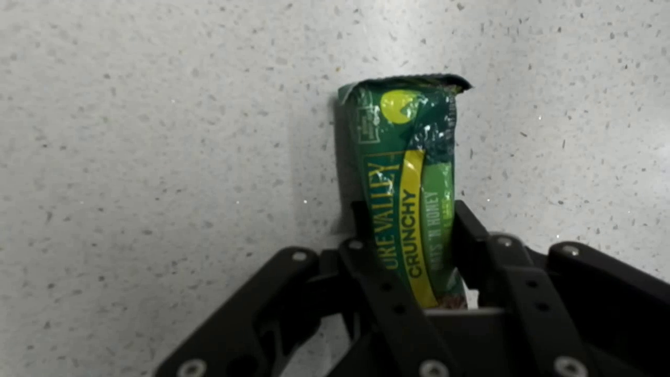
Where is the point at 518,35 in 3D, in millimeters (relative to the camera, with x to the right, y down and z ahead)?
(80, -66, 170)

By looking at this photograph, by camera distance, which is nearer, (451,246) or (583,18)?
(451,246)

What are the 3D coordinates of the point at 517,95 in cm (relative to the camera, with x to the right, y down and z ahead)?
(8.2, -4.1, 17.5)

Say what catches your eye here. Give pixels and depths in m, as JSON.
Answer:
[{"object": "green packet", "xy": [408, 172], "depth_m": 0.144}]

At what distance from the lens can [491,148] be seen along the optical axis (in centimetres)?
17.7

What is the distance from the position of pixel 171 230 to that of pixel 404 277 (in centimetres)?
9.8

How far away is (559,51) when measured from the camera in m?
0.174

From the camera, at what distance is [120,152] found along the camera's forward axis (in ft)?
0.501

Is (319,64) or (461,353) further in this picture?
(319,64)

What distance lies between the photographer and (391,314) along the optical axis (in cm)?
8.5

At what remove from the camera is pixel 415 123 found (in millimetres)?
141

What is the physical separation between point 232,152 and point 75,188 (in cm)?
6.3

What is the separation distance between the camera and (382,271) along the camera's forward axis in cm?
10.5

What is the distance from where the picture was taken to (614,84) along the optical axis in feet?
0.594

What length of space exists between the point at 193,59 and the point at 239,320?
10.7 centimetres

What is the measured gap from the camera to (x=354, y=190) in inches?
6.69

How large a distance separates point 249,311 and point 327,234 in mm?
79

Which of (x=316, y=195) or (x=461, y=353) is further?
(x=316, y=195)
